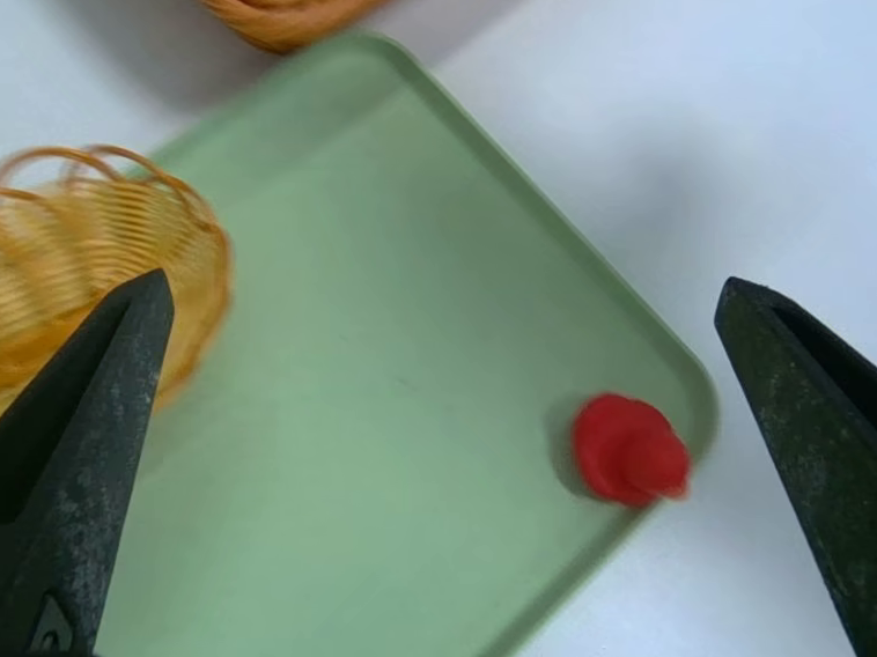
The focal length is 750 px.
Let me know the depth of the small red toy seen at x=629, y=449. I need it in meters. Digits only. 0.308
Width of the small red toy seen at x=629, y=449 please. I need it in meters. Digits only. 0.042
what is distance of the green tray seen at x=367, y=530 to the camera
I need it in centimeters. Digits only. 31.9
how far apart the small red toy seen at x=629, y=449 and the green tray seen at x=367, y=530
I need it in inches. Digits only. 4.5
